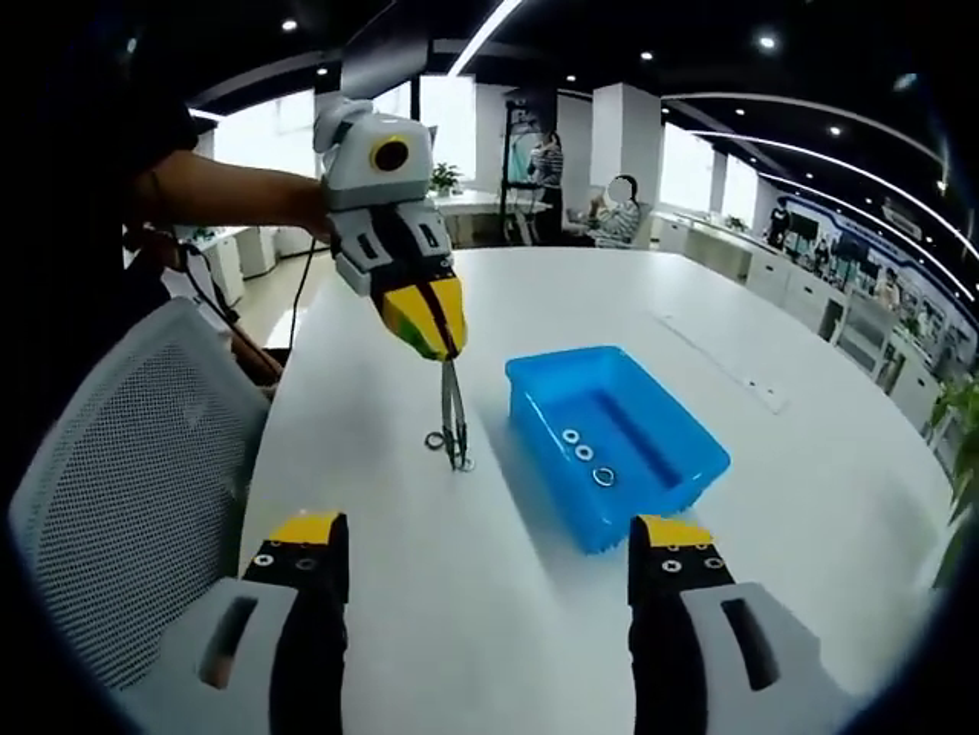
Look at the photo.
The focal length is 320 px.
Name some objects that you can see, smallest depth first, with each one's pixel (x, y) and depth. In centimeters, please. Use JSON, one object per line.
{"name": "metal washer", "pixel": [603, 476], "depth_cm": 23.6}
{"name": "blue plastic tray", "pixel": [652, 457], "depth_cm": 24.9}
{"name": "green potted plant", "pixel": [444, 179], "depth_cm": 273.0}
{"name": "white cabinet", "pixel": [254, 244], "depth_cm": 288.4}

